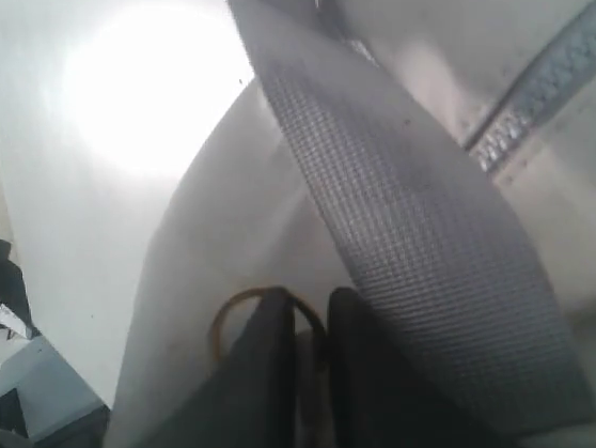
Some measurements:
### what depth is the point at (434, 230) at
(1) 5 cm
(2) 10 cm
2

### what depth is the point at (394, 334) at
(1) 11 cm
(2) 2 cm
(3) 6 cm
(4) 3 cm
1

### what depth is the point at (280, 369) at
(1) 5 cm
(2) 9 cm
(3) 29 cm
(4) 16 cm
2

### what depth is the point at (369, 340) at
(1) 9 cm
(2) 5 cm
1

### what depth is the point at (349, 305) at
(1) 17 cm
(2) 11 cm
2

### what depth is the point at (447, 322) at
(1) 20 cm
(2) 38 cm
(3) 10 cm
3

